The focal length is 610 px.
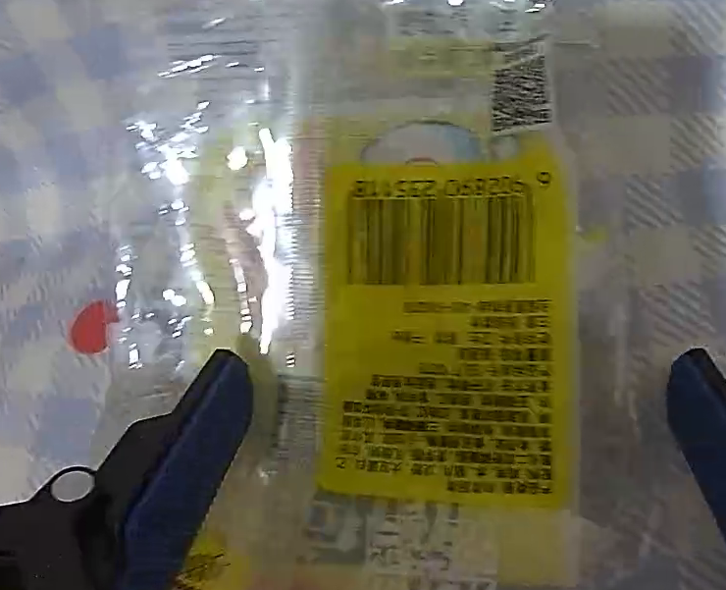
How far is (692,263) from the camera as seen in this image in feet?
0.412

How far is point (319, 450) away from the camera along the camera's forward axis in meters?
0.121

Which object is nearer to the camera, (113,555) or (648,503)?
(113,555)

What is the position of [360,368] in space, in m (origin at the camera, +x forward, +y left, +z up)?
(0.125, 0.001, -0.015)

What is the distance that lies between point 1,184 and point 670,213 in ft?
0.672

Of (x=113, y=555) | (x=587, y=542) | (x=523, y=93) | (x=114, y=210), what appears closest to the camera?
(x=113, y=555)

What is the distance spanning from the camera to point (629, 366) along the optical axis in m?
0.117

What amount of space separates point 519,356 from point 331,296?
4.2 cm

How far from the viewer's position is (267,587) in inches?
4.25

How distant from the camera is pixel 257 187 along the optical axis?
0.473 feet

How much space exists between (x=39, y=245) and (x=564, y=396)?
0.517 feet

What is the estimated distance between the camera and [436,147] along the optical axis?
130 mm

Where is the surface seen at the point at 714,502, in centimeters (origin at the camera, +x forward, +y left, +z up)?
(8.5, -5.7, -3.7)

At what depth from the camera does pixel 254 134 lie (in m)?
0.145

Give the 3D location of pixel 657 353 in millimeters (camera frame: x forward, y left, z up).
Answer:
(117, -62, -14)

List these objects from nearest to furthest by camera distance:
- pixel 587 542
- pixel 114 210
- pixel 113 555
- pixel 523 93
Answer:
pixel 113 555 < pixel 587 542 < pixel 523 93 < pixel 114 210

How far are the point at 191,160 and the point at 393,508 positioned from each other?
10.0cm

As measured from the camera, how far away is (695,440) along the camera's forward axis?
0.095 metres

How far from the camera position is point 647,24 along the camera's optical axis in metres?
0.118

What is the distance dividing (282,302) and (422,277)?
1.27 inches

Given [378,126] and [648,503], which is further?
[378,126]

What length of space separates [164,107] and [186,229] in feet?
0.110
